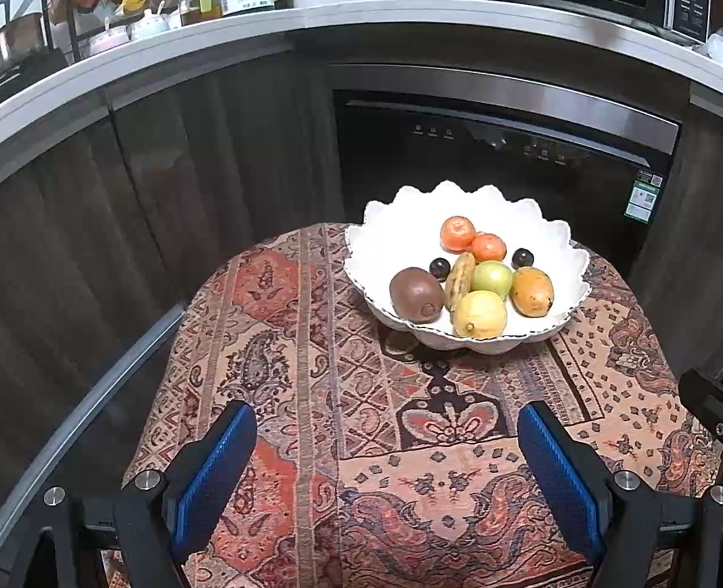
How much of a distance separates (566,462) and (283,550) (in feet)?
0.842

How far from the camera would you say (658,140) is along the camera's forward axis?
0.373 meters

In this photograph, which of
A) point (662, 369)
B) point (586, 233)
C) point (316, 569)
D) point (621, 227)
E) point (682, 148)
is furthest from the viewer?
point (586, 233)

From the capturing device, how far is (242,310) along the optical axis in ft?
1.471

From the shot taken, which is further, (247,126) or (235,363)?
(247,126)

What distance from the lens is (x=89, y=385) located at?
1.372 ft

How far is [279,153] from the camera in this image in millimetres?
640

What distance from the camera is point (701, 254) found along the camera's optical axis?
16.56 inches

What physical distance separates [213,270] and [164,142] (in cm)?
23.8

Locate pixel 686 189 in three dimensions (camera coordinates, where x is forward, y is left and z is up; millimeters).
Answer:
(385, -491, 167)

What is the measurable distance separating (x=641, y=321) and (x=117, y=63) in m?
0.717

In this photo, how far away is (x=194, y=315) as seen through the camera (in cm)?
44.8

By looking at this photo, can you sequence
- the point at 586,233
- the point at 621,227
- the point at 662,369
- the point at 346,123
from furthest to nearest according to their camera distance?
1. the point at 346,123
2. the point at 586,233
3. the point at 621,227
4. the point at 662,369

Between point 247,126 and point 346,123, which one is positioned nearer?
point 247,126

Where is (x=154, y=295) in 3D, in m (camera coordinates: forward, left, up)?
(0.497, 0.313, -0.001)

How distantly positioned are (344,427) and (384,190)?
0.515 metres

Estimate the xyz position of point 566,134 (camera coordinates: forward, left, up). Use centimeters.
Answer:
(46.5, -30.7, 24.7)

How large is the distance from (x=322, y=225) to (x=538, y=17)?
0.453 metres

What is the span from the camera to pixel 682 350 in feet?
1.767

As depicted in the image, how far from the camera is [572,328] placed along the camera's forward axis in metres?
0.381

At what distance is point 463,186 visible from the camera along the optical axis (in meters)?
0.619

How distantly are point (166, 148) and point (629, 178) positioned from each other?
675 mm

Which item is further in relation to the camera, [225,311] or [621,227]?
[621,227]
